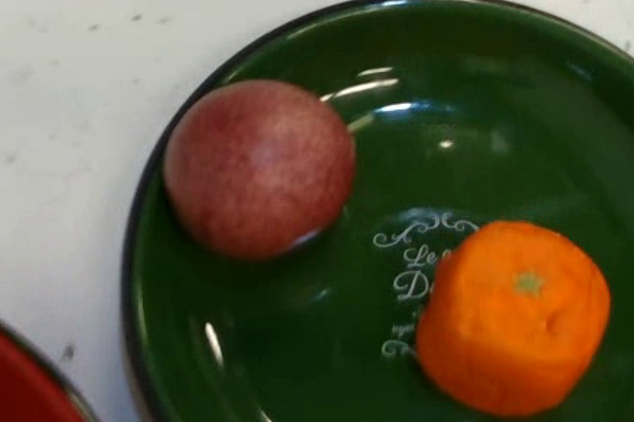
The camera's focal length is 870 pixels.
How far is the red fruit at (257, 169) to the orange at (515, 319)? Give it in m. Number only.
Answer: 0.098
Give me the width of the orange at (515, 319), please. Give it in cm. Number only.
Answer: 5.9
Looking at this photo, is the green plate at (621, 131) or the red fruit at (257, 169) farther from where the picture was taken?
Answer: green plate
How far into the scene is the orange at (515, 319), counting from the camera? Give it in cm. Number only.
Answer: 28.3
